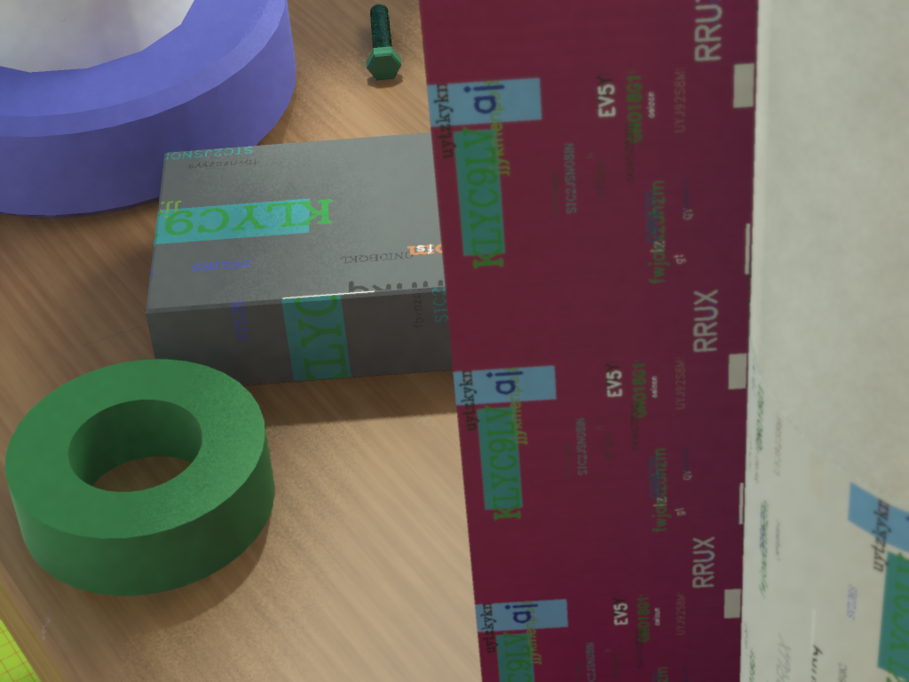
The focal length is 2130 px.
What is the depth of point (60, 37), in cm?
59.7
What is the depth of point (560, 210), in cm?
35.5
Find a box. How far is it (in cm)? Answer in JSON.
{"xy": [301, 260], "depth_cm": 54.1}
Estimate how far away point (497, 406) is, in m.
0.383
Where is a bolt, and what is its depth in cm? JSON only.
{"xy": [383, 49], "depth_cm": 64.8}
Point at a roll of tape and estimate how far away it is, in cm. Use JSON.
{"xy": [157, 519], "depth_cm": 48.6}
